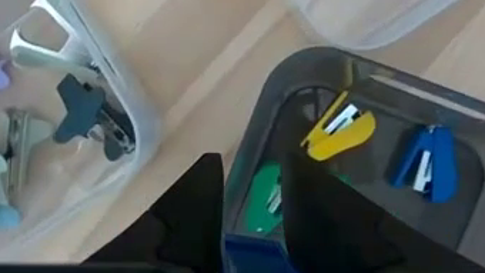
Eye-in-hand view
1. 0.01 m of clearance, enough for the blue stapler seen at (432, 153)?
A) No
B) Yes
A
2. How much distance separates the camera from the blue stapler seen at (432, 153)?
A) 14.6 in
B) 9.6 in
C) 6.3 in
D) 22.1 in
B
